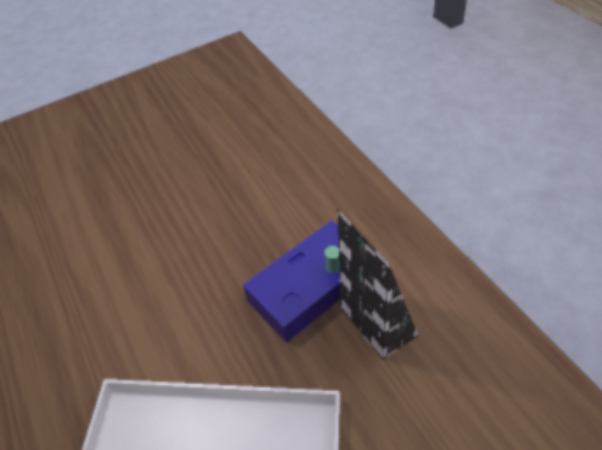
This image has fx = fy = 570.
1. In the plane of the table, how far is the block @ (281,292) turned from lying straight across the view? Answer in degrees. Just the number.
41
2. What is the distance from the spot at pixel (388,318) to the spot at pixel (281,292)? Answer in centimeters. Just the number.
14
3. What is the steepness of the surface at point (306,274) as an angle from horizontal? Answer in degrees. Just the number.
0
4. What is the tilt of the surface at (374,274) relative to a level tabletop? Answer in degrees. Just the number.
90
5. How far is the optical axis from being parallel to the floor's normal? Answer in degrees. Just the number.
39
